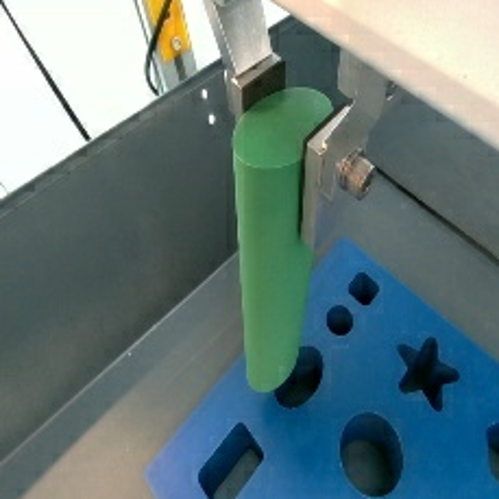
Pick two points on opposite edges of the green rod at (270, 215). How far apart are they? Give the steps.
Physical span ≈ 14.7 cm
Endpoints: (248, 379), (287, 89)
Span in the image = √((287 - 248)² + (379 - 89)²) = 293 px
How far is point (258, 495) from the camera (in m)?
0.230
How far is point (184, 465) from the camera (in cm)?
24.4
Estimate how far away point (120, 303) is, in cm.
33.4
